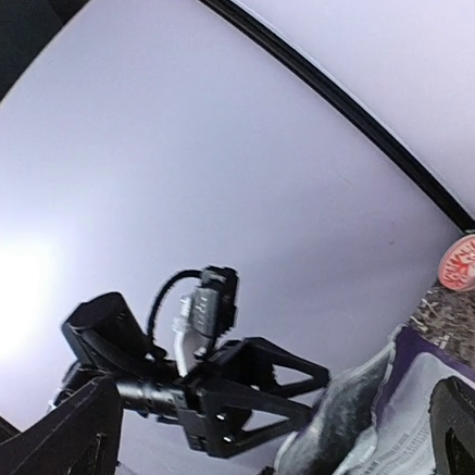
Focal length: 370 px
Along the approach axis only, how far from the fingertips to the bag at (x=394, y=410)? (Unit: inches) 3.9 in
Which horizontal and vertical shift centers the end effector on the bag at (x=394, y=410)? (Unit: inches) 3.6 in right, 6.2 in down
